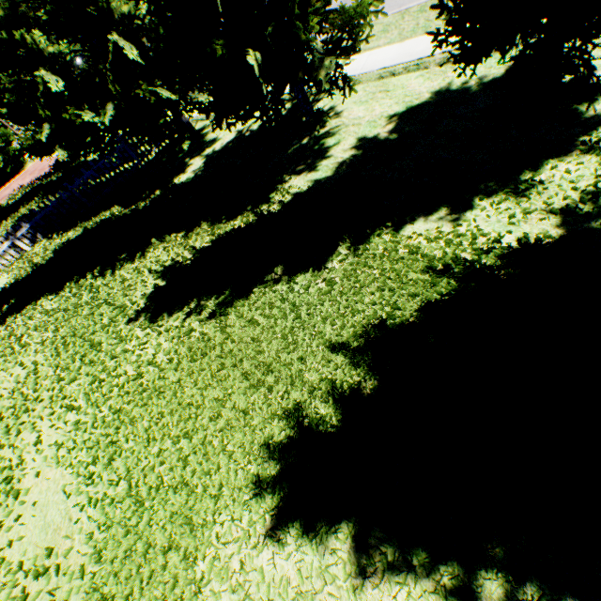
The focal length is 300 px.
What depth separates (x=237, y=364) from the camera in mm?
4398

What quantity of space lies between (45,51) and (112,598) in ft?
55.0

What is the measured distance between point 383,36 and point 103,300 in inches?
430

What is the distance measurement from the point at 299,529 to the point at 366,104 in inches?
354

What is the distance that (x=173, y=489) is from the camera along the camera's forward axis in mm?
3566

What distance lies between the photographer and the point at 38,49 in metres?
11.2

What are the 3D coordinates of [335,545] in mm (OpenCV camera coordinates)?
(325, 2258, 2773)

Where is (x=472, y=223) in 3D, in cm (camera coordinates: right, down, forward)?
(261, -116, 455)

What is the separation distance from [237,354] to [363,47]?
1030 cm

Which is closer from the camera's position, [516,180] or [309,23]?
[516,180]

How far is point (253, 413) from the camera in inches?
152

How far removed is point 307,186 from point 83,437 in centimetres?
636

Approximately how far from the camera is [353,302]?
429 cm

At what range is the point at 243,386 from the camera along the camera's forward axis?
410cm

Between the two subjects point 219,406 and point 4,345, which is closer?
point 219,406

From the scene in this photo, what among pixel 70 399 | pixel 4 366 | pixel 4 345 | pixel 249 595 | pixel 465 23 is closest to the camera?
pixel 249 595

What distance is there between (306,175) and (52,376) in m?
6.97

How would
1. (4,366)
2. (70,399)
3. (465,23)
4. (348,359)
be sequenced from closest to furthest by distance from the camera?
1. (348,359)
2. (465,23)
3. (70,399)
4. (4,366)

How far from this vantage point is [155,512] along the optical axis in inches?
137

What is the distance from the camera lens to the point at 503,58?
14.4ft

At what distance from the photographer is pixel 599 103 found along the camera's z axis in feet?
15.8

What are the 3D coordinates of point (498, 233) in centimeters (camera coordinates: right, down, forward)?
(277, -94, 421)

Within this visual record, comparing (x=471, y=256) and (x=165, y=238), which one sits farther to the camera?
(x=165, y=238)
